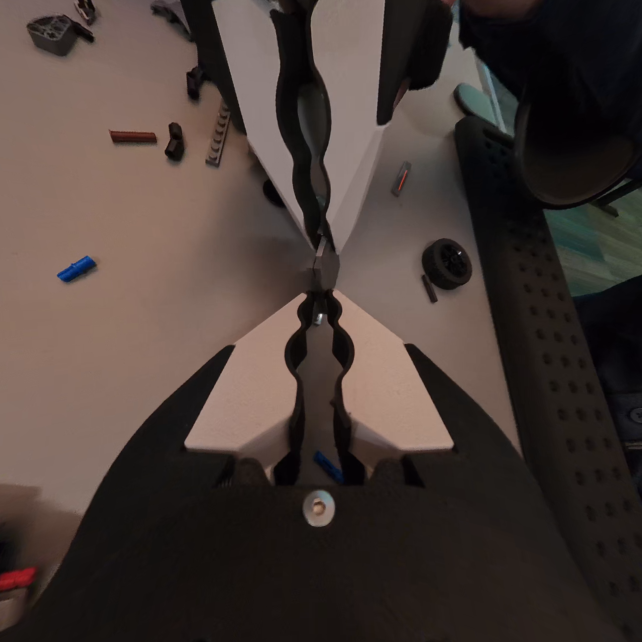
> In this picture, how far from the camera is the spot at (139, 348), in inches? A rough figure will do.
About 5 in from the camera.
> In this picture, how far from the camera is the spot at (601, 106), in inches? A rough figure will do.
About 8 in from the camera.
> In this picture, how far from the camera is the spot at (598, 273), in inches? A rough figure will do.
About 78 in from the camera.
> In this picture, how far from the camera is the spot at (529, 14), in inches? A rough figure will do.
About 6 in from the camera.
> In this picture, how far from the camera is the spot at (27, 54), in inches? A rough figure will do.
About 6 in from the camera.
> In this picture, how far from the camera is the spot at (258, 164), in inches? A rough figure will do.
About 8 in from the camera.
